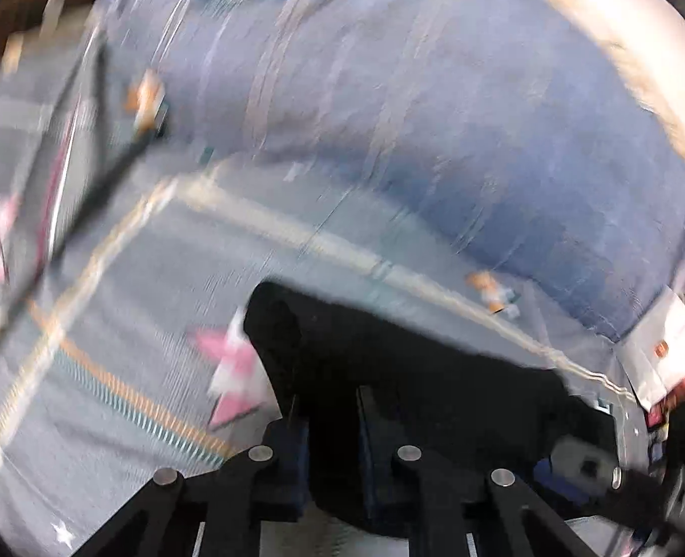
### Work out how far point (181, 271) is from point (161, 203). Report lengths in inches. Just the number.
4.1

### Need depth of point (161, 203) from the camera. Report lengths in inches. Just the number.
10.9

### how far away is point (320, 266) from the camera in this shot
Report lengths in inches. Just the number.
11.2

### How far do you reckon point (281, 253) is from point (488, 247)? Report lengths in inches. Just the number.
13.2

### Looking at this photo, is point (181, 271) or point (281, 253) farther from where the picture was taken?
point (281, 253)

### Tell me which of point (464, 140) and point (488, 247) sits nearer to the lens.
point (464, 140)

